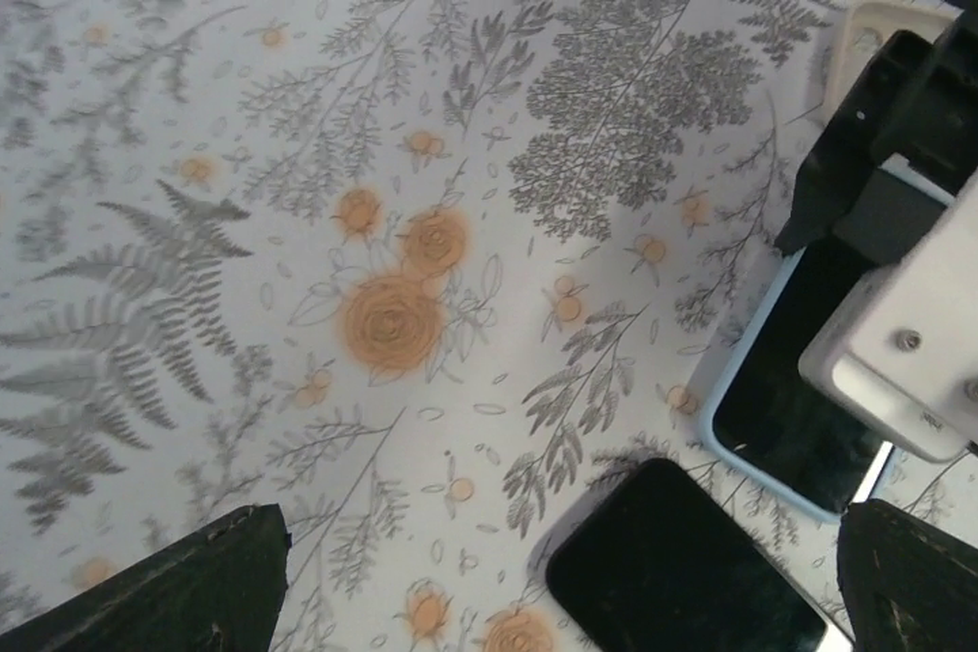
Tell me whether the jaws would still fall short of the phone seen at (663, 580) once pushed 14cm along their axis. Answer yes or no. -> no
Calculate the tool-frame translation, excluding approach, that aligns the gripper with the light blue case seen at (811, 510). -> right 10.2cm / down 9.5cm
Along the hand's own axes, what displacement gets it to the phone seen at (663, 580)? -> right 4.1cm / down 11.4cm / forward 9.2cm
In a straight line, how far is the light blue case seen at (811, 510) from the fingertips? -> around 17.8cm
